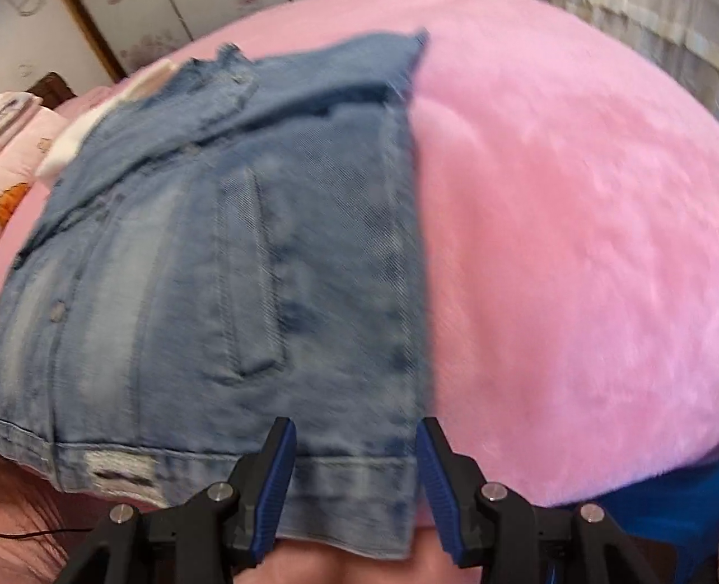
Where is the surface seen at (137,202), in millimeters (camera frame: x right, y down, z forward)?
(-185, -82, 240)

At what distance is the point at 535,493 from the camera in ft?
0.34

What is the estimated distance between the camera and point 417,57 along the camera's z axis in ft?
0.87

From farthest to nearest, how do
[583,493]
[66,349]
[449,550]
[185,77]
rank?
[185,77], [66,349], [583,493], [449,550]

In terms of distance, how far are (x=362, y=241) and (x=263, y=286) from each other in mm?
49

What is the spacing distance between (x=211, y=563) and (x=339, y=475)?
7.0 cm

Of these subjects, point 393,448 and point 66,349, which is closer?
point 393,448

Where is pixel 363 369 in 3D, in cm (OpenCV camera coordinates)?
(0.2, 3.0, 12.9)

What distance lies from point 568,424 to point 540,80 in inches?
10.41

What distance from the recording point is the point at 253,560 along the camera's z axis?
0.178 ft

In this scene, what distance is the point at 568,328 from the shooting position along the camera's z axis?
11.7cm

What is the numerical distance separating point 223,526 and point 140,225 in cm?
22.5

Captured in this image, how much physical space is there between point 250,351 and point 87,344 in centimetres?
13.4

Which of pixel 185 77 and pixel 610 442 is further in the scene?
pixel 185 77

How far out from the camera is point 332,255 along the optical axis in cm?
15.4

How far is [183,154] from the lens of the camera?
268mm

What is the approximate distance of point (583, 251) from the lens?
0.13 meters

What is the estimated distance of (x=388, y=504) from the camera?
0.344ft

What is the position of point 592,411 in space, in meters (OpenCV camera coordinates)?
(0.091, 0.043, 0.105)

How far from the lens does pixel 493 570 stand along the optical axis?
0.150 feet

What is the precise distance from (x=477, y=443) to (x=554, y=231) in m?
0.10

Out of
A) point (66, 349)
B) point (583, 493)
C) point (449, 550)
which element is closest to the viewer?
point (449, 550)

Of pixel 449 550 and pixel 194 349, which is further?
pixel 194 349
